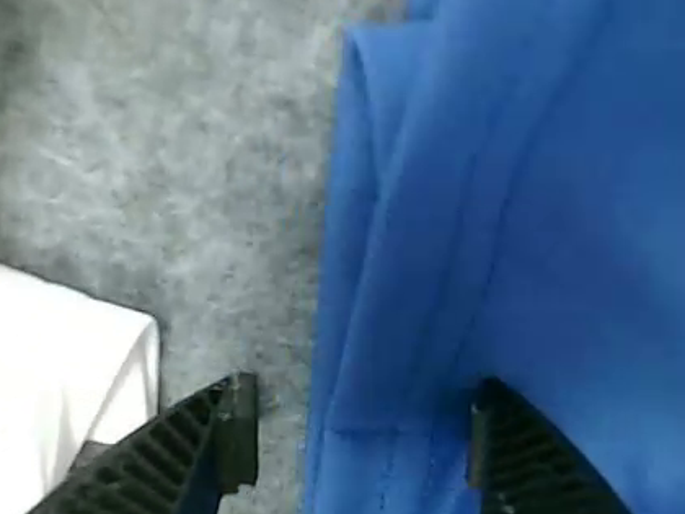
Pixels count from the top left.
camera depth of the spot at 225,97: 97 mm.
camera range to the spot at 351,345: 109 mm.
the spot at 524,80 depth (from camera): 91 mm.
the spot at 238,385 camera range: 117 mm.
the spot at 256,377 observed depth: 120 mm.
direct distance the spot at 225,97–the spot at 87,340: 40 mm.
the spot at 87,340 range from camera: 105 mm.
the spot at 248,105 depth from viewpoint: 98 mm.
